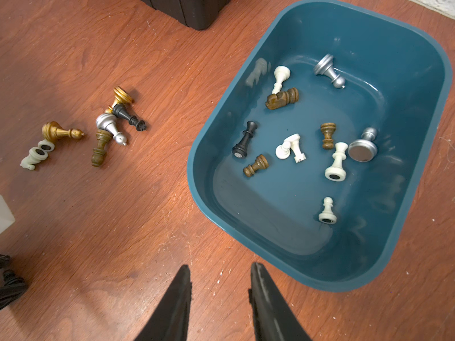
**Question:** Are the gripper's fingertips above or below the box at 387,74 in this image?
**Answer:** In the image, the gripper's fingertips are below the box at 387,74.

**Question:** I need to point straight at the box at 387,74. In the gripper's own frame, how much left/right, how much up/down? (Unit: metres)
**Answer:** You'd move 0.18 m right and 0.08 m up.

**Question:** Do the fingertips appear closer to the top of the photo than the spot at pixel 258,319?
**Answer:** Yes.

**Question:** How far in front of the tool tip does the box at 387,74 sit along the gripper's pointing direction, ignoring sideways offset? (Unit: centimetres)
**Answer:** The box at 387,74: 17 cm.

